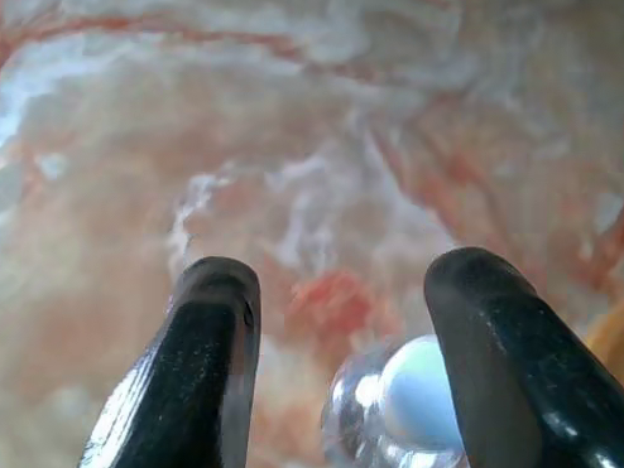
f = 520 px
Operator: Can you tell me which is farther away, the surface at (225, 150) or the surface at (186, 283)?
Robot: the surface at (225, 150)
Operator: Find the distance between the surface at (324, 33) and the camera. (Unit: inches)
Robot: 14.8 inches
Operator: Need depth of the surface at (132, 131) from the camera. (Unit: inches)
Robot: 12.9 inches
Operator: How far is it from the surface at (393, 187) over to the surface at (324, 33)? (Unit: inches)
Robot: 5.4 inches
